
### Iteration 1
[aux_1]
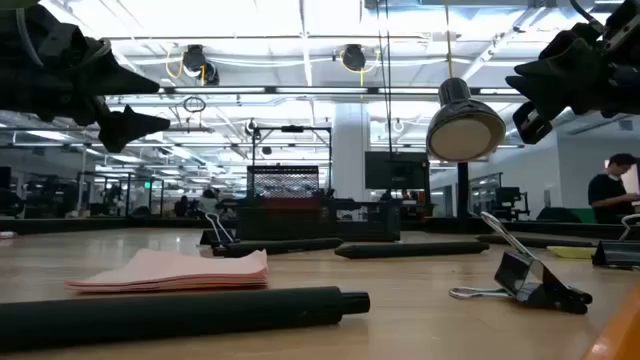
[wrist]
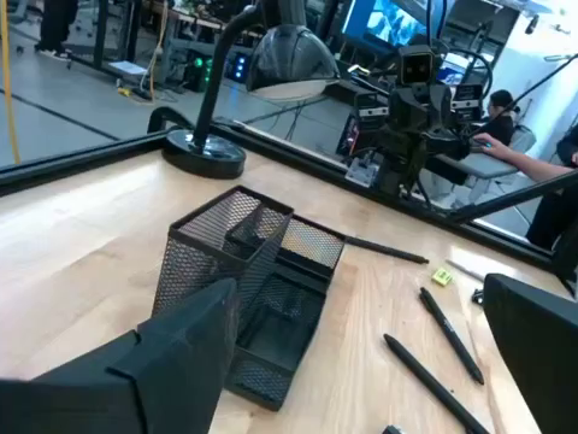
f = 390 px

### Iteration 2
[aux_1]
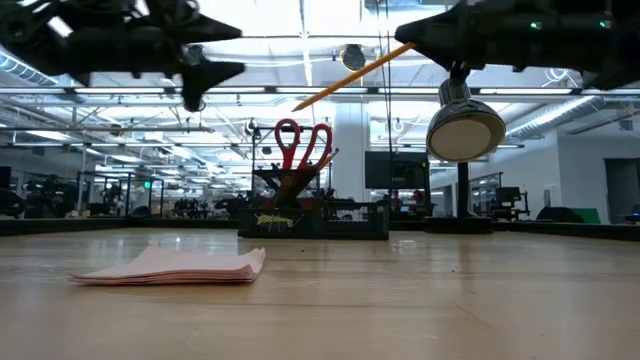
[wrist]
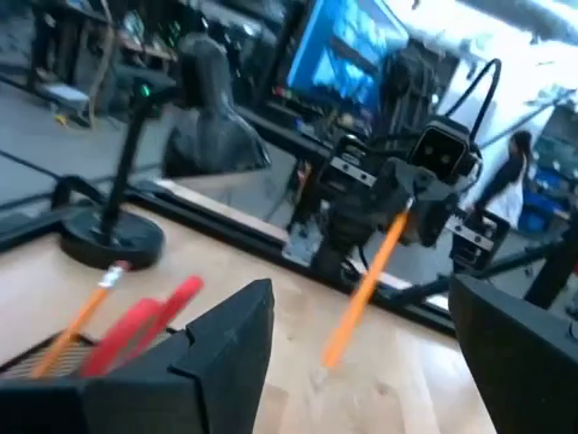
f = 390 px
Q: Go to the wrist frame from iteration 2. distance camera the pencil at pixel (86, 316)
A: ~25.7cm.
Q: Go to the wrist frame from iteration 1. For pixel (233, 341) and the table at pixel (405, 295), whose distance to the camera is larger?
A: The table at pixel (405, 295).
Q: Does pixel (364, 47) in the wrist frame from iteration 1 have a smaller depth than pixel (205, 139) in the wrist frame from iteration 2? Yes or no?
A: No.
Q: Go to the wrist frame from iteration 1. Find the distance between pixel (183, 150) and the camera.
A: ~57.3cm.
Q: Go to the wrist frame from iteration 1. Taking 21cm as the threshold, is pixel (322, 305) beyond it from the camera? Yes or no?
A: Yes.
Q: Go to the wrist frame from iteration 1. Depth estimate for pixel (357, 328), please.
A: ~36.8cm.
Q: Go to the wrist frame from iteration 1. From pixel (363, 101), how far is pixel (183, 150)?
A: ~27.2cm.
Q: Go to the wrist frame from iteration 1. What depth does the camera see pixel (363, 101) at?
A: ~57.9cm.
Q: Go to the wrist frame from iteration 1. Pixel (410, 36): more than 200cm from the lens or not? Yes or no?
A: No.
